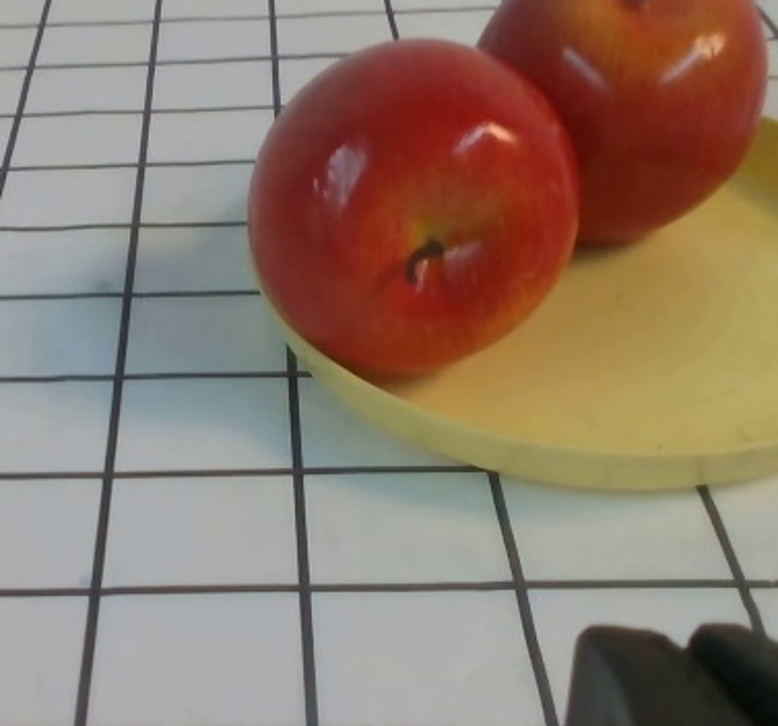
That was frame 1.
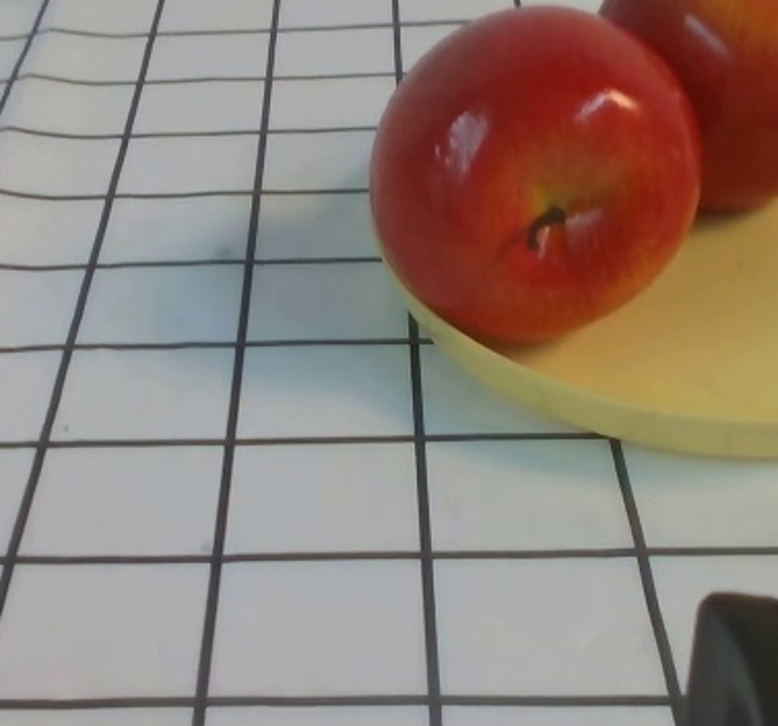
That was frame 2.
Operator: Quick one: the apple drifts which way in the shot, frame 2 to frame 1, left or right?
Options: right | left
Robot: left
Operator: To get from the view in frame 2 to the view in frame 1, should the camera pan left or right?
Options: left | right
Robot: right
